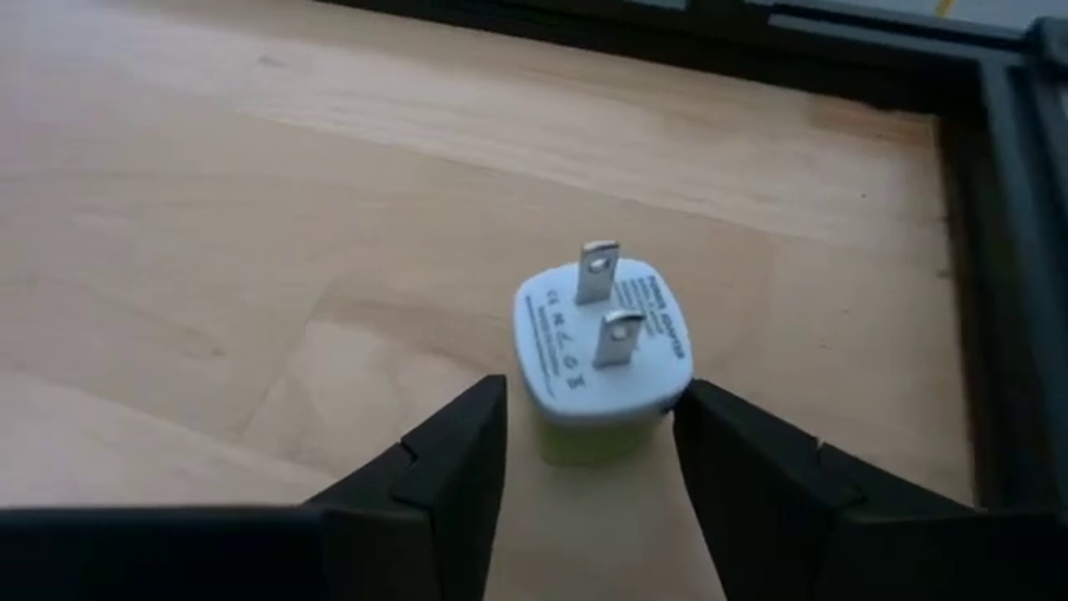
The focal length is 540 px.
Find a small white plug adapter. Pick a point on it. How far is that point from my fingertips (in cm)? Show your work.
Where the fingertips would meet: pixel (590, 393), depth ≈ 10.9 cm
Small white plug adapter: pixel (598, 354), depth ≈ 8.5 cm
Forward = object depth - fingertip depth = 8.5 - 10.9 = -2.4 cm
Right of the fingertips ≈ -0.1 cm
Down from the fingertips ≈ -1.0 cm
Straight-line distance = sqrt(forward^2 + right^2 + down^2) = sqrt((-2.4)^2 + (-0.1)^2 + (-1.0)^2) = 2.6 cm
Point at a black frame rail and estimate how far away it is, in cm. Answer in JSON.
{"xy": [1002, 251], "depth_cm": 12.5}
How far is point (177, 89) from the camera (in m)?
0.18
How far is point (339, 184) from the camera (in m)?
0.16
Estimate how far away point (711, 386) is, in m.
0.10
